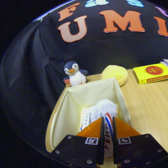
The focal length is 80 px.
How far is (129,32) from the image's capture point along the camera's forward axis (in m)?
0.395

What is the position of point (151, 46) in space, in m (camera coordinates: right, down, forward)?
(0.523, -0.395, 0.383)

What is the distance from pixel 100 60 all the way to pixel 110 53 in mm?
110

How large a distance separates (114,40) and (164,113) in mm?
663

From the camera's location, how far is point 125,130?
77 millimetres

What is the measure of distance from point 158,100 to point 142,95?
95mm

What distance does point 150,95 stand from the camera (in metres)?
0.278

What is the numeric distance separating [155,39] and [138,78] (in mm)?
481

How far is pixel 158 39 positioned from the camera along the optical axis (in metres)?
0.296

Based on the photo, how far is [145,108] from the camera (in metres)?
0.236

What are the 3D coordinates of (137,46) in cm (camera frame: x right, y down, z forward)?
(40.9, -37.5, 44.6)

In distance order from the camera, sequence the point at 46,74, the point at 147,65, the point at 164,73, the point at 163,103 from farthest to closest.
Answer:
the point at 46,74 > the point at 147,65 > the point at 164,73 > the point at 163,103

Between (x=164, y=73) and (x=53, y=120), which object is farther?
(x=164, y=73)

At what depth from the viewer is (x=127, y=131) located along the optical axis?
0.071 metres

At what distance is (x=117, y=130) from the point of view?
8.1 cm

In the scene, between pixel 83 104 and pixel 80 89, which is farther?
pixel 83 104

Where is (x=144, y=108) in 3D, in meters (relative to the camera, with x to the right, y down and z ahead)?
(0.256, 0.125, 0.243)

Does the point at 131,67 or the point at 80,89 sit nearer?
the point at 80,89

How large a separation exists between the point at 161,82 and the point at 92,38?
2.190 feet

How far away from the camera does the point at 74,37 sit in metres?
0.590

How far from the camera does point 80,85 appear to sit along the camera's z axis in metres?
0.284

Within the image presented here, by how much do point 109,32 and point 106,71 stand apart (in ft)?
1.341

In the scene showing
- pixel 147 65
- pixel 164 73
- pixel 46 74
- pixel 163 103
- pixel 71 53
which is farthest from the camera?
pixel 46 74
